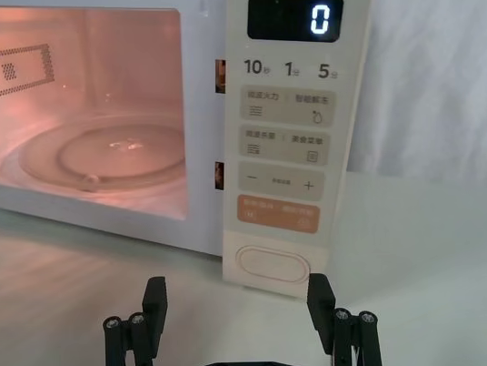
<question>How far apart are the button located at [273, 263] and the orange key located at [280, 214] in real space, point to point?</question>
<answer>5 centimeters</answer>
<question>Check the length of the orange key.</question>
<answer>Best guess, 6 centimeters.</answer>
